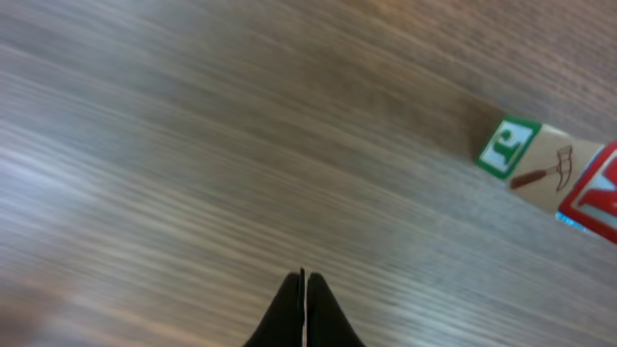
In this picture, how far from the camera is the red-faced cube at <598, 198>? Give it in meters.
0.103 meters
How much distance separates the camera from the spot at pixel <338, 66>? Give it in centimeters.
16.1 centimeters
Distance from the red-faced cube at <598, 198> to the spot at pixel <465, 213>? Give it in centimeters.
8.4 centimeters
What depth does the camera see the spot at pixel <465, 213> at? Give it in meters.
0.186 meters
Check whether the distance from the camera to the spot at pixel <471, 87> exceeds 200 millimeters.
no
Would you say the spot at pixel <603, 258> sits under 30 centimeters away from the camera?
yes
